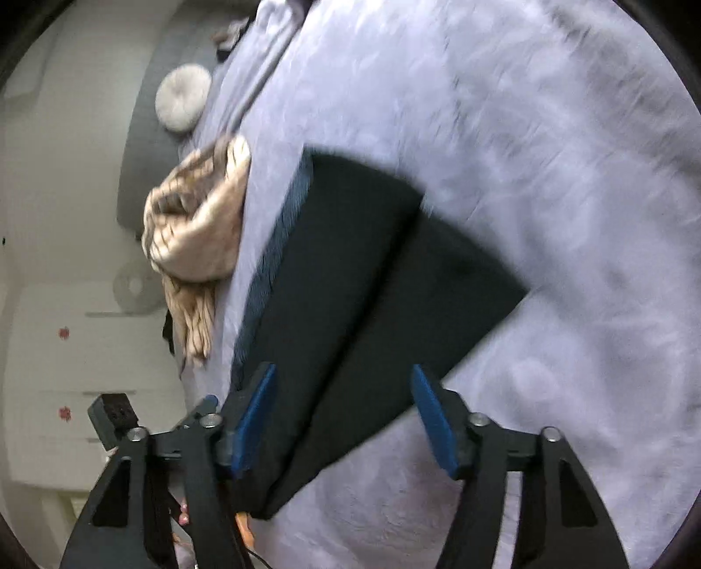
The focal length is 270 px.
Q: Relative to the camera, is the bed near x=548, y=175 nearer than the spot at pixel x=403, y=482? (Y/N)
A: Y.
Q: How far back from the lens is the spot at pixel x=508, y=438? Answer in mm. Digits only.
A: 67
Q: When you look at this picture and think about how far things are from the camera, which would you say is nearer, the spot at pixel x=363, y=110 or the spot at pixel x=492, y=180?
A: spot at pixel x=492, y=180
